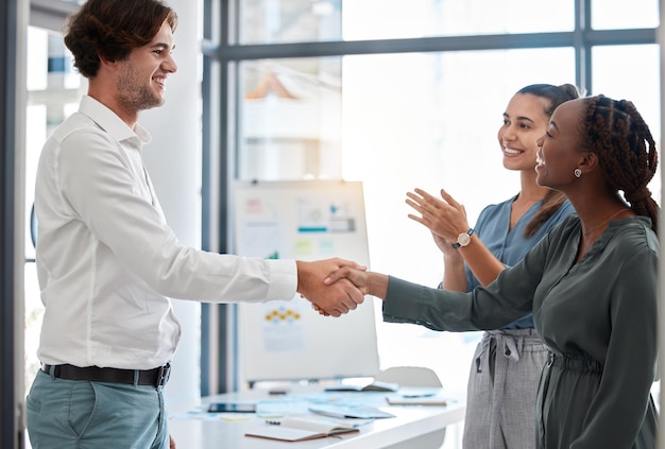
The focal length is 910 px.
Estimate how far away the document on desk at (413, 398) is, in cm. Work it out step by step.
Opposite edges: (385, 399), (446, 399)
Actual size: about 27.8 cm
Size in pixels = 446 - 385 = 61 px
Distance from the camera = focal length * actual size / size in pixels = 910 * 27.8 / 61 = 414.7 cm
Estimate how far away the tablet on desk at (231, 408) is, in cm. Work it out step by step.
Opposite edges: (207, 407), (256, 407)
Actual size: about 21.1 cm
Size in pixels = 256 - 207 = 49 px
Distance from the camera = focal length * actual size / size in pixels = 910 * 21.1 / 49 = 391.9 cm
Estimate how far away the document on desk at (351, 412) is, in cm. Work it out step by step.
Opposite edges: (309, 410), (392, 414)
Actual size: about 34.7 cm
Size in pixels = sqrt((392 - 309)^2 + (414 - 410)^2) = 83 px
Distance from the camera = focal length * actual size / size in pixels = 910 * 34.7 / 83 = 380.4 cm
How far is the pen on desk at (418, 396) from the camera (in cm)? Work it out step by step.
Opposite edges: (402, 396), (435, 394)
Actual size: about 15.7 cm
Size in pixels = sqrt((435 - 402)^2 + (396 - 394)^2) = 33 px
Distance from the camera = focal length * actual size / size in pixels = 910 * 15.7 / 33 = 432.9 cm
